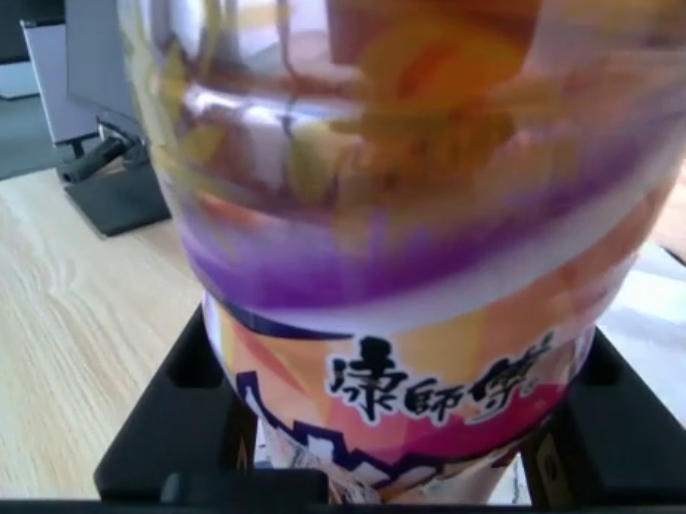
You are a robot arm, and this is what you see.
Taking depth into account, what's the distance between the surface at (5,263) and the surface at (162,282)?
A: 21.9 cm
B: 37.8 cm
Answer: A
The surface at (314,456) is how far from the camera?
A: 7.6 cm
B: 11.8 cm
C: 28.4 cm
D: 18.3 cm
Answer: A
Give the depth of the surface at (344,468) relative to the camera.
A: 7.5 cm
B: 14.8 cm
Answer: A
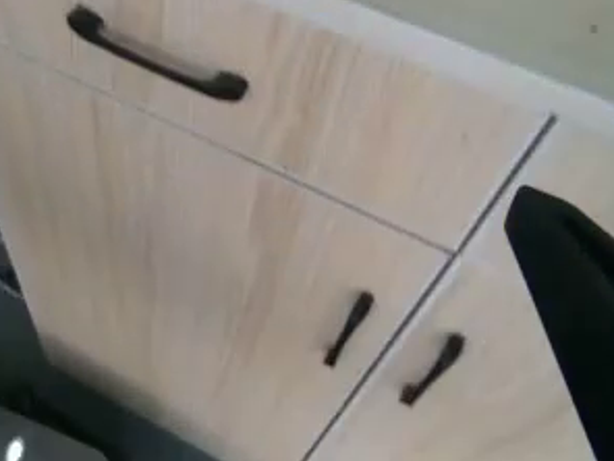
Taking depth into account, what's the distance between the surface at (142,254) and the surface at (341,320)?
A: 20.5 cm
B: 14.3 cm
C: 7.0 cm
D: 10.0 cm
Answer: A
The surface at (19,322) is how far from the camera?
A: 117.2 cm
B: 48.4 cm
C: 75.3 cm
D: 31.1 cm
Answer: A
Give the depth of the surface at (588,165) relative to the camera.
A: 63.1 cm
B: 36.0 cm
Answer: B
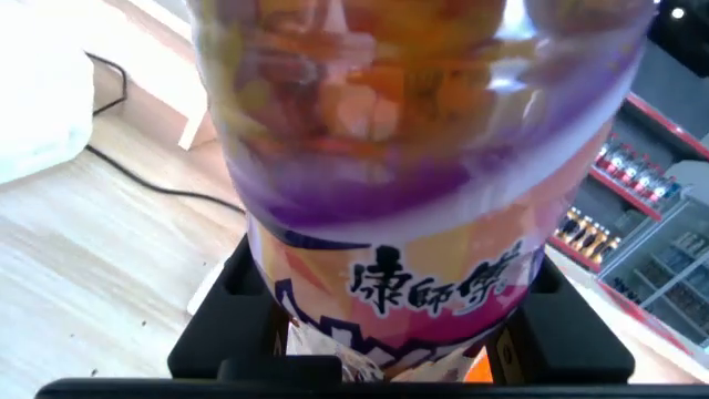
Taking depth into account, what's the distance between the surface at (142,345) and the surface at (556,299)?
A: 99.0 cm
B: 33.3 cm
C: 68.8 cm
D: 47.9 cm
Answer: B
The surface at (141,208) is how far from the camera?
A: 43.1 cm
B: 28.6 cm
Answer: A
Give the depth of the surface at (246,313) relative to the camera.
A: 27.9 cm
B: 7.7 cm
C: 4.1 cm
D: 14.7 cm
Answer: B
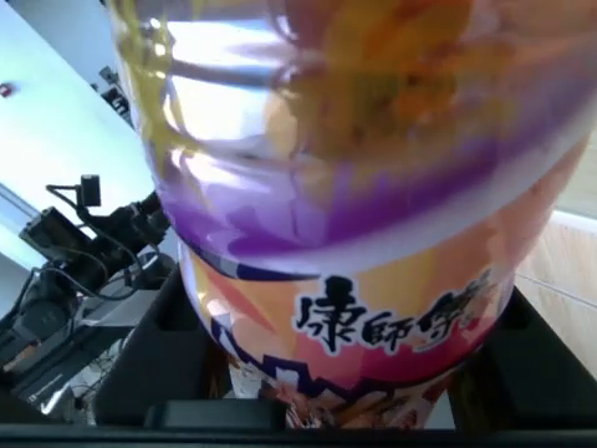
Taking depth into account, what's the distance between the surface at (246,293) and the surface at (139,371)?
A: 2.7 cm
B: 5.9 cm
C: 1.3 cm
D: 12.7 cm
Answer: A
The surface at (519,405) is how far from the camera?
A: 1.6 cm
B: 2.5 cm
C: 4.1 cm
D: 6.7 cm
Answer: D
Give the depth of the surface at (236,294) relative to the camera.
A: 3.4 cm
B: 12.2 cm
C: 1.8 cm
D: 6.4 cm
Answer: D
